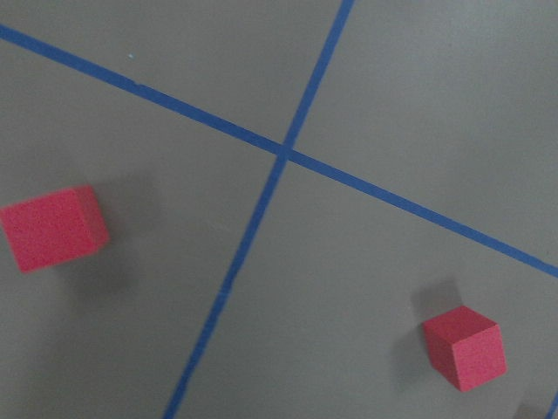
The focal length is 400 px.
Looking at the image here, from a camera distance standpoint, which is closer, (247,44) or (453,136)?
(247,44)

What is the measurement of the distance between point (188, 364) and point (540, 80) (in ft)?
1.402

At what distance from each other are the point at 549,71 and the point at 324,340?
34.1 centimetres

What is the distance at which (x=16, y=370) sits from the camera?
1.083 ft

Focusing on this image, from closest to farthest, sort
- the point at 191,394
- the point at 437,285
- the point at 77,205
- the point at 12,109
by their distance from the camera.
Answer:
the point at 77,205 → the point at 12,109 → the point at 191,394 → the point at 437,285

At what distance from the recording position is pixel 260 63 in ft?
1.110

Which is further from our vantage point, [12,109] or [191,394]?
[191,394]

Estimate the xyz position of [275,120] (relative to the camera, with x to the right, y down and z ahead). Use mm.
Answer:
(-3, -78, 347)

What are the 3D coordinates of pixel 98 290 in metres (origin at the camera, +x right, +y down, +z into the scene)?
(-0.149, 0.065, 0.335)

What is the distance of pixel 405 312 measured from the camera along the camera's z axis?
0.396m

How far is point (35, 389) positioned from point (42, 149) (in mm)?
198

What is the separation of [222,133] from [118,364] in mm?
217

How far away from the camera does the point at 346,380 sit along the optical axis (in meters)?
0.392

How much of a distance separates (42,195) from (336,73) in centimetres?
26.2

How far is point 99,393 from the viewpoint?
1.136 ft

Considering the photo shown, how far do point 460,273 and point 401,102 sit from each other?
0.179 metres

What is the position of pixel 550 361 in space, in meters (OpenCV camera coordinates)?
(0.296, 0.164, 0.439)

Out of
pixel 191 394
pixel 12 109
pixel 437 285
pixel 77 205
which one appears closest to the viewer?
pixel 77 205

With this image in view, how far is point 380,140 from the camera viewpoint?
36.8 cm

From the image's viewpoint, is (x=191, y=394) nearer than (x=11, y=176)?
No

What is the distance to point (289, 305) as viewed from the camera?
371 mm

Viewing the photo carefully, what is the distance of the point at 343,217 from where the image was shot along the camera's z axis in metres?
0.370

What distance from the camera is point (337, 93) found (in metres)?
0.355
